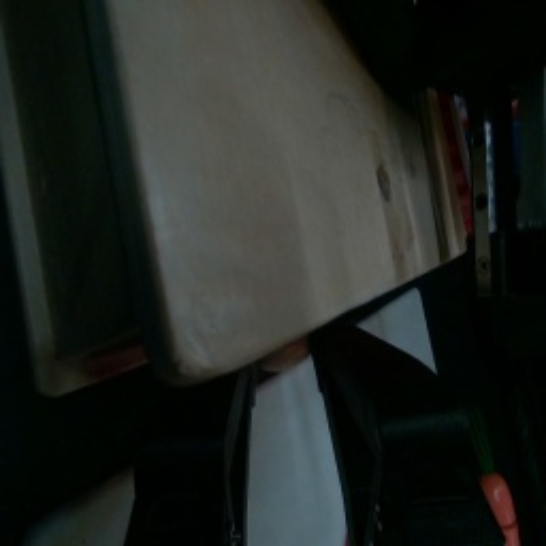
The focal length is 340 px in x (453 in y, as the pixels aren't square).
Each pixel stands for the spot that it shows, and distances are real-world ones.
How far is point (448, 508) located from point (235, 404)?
0.055m

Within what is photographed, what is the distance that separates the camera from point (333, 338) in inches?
4.45

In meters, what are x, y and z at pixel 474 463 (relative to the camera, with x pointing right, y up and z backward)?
(0.045, -0.032, -0.073)

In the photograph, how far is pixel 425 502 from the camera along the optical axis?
0.220 feet

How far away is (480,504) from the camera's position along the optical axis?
0.066m

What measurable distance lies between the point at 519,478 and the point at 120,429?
526 millimetres

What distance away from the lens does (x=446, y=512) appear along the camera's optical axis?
6.5cm

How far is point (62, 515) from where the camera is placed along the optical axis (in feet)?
0.380

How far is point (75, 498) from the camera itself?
119mm

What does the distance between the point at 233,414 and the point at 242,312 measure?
2.9cm

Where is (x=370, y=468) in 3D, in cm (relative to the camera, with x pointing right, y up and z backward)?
(3.1, -4.6, -10.5)

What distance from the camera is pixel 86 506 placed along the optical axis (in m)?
0.120

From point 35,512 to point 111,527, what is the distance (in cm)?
2.6

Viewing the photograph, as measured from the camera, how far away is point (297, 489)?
180 mm

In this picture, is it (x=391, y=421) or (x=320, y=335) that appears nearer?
(x=391, y=421)

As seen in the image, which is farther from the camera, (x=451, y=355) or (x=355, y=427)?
(x=451, y=355)

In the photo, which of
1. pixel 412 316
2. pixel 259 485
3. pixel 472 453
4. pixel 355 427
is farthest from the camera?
pixel 412 316
